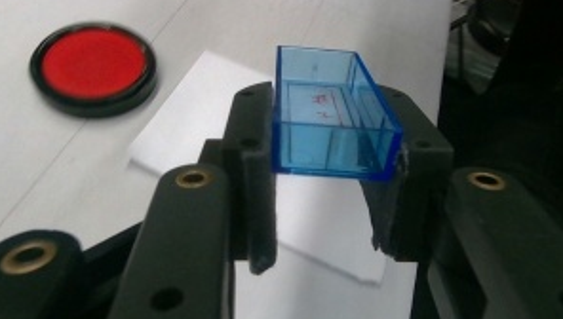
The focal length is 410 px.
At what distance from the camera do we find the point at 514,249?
0.06 metres

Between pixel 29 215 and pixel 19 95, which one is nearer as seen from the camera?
pixel 29 215

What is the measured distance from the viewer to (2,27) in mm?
261

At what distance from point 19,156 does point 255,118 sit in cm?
17.5

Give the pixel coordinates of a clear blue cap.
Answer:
[333,114]

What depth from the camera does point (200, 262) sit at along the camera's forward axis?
2.29 inches

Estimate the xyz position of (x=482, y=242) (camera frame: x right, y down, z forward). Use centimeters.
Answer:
(3.2, 1.3, 6.4)

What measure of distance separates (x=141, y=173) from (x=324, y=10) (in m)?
0.20

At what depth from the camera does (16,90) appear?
0.24 meters

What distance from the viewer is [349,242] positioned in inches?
8.65

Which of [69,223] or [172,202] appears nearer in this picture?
[172,202]

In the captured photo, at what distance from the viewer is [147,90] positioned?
9.63 inches

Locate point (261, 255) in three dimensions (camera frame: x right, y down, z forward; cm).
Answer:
(-0.4, 2.1, 9.2)

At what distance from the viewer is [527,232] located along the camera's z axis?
0.06 meters

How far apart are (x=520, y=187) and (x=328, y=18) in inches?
10.68

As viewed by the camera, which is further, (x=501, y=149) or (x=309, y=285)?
(x=501, y=149)

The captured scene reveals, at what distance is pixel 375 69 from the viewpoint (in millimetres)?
301

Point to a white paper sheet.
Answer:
(200, 111)

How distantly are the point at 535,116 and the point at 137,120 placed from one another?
30.3cm
